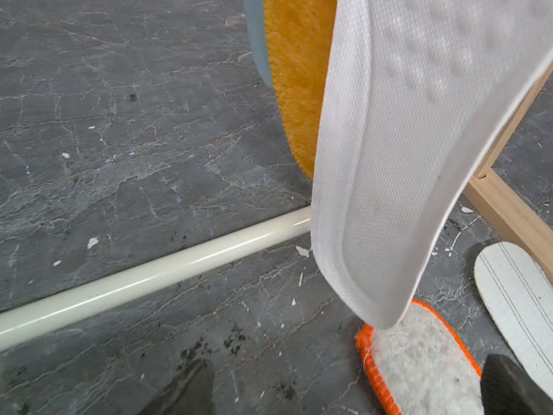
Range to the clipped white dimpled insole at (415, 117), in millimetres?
Roughly 92 millimeters
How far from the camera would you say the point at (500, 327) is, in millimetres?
Roughly 166 millimeters
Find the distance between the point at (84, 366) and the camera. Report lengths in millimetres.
Roughly 167 millimeters
